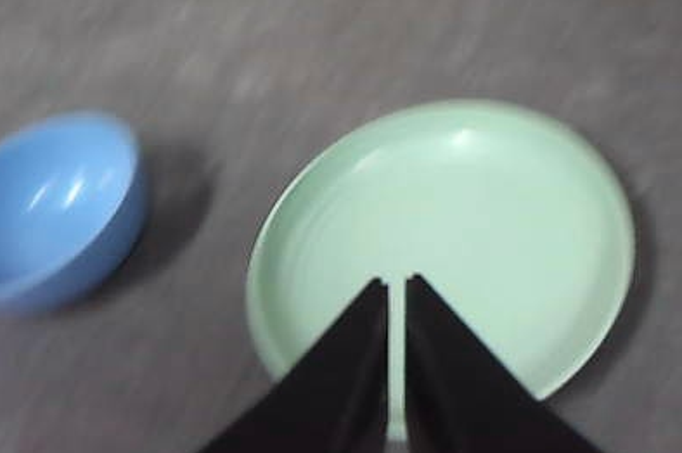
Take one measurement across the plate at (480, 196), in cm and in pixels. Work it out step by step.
Physical span ≈ 19.8 cm
Edge pixels: (249, 319), (627, 208)
Apparent span = √((627 - 249)² + (319 - 208)²) = 394 px
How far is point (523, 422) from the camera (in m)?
0.079
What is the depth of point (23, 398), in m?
0.438
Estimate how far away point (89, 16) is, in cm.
70.8
